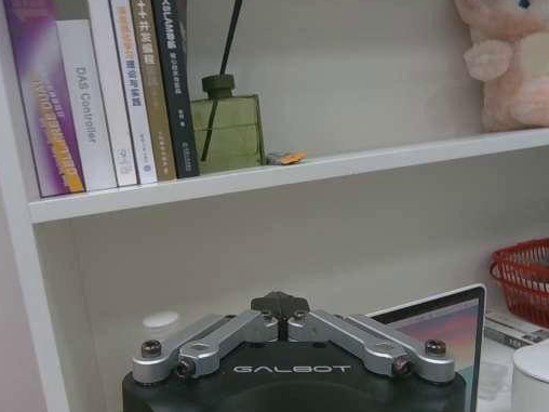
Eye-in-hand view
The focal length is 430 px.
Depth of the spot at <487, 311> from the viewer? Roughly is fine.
About 79 cm.
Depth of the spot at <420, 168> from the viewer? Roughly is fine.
About 77 cm.
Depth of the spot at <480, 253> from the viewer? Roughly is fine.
About 84 cm.
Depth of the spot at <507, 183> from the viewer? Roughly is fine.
About 85 cm.
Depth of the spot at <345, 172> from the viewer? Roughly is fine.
About 45 cm.
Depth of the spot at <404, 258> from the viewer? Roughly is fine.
About 79 cm.
